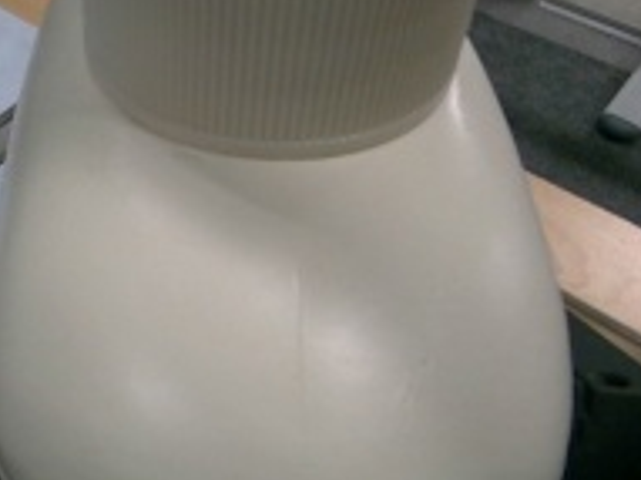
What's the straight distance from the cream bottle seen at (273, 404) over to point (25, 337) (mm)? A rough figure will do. About 24 millimetres.
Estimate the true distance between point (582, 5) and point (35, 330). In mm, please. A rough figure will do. About 1676 millimetres.
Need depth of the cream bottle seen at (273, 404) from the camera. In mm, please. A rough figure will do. About 59 millimetres.
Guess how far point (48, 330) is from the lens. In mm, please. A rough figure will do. About 62 millimetres.
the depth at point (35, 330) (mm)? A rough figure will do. About 62 millimetres.
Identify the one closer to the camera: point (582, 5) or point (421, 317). Point (421, 317).
